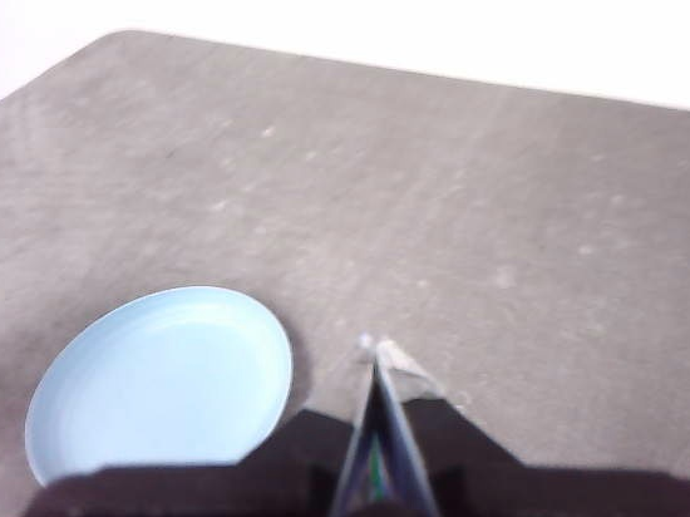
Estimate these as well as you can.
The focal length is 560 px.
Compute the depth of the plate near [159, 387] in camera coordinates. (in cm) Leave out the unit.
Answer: 47.2
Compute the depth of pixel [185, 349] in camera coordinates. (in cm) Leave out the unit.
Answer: 49.6
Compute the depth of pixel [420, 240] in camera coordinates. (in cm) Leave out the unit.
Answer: 55.8
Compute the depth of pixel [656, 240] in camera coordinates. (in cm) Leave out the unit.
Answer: 52.2
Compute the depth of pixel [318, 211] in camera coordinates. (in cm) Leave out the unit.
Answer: 60.5
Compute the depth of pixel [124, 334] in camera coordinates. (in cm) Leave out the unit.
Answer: 50.7
